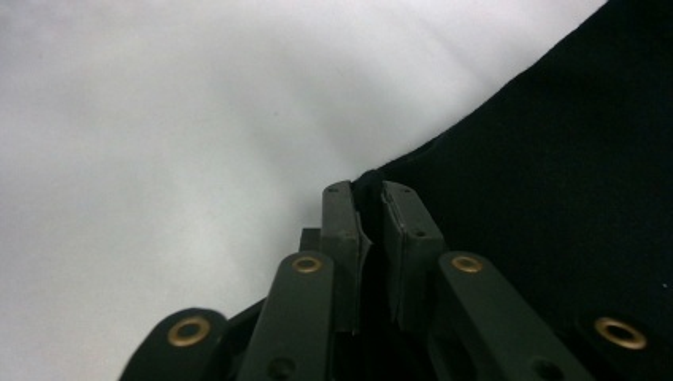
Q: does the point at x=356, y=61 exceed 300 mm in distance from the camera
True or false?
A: False
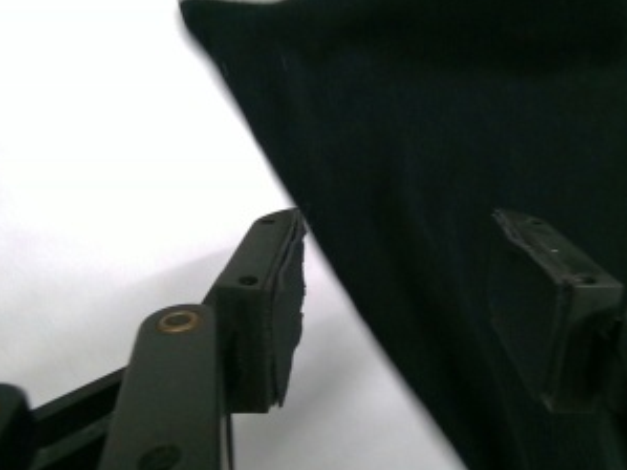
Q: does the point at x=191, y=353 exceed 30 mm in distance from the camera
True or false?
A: True
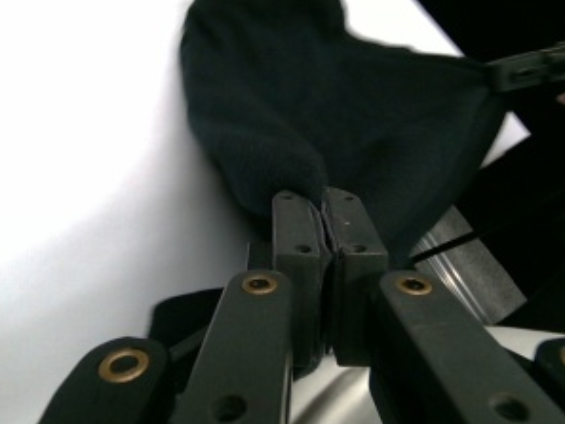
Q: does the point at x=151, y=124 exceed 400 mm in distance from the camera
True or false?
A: False
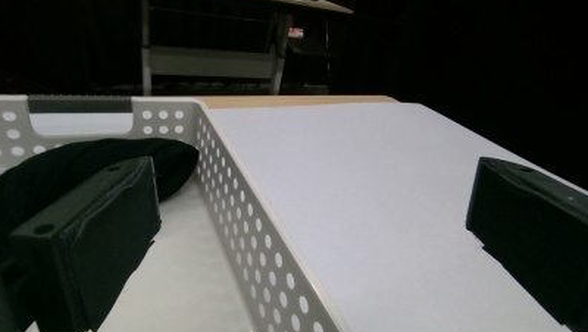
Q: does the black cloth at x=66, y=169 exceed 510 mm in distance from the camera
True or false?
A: False
